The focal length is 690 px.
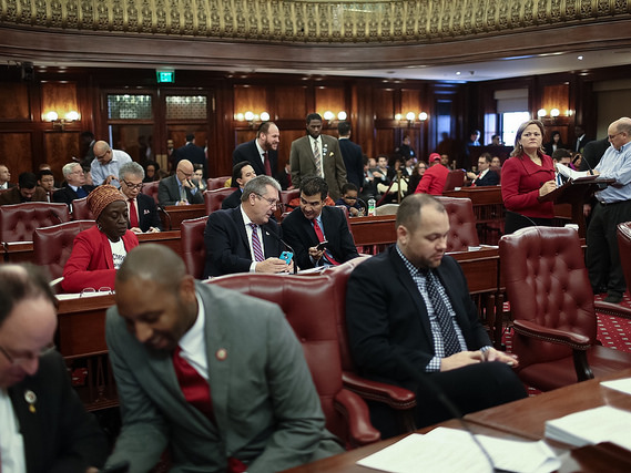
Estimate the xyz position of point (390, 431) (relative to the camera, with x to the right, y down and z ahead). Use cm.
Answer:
(27, 69, 242)

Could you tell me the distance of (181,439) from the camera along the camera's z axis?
189 centimetres

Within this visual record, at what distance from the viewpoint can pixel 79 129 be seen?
1273 centimetres

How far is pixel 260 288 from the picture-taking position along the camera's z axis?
2385 millimetres

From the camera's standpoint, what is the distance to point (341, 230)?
457cm

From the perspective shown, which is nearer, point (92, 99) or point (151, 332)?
point (151, 332)

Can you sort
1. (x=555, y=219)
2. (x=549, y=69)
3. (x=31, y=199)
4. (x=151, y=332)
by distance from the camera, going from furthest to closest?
(x=549, y=69), (x=31, y=199), (x=555, y=219), (x=151, y=332)

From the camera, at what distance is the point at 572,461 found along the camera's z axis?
163 centimetres

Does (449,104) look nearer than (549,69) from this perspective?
No

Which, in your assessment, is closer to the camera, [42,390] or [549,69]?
[42,390]

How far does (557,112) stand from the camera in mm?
15070

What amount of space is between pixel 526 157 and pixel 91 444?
411 centimetres

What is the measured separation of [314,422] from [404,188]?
31.0 ft

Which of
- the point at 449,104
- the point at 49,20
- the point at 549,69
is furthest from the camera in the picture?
the point at 449,104

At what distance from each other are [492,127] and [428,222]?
594 inches

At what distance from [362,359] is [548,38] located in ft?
31.8

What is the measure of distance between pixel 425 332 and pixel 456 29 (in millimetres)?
10181

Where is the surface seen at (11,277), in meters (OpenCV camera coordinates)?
(-0.67, 0.09, 1.50)

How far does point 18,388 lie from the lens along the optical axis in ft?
5.33

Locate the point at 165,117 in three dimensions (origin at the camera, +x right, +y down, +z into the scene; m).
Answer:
(-2.96, -2.35, 13.54)

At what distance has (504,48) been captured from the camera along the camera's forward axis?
1132 centimetres

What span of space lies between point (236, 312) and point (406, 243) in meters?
1.03

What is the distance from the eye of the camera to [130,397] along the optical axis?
6.05 feet
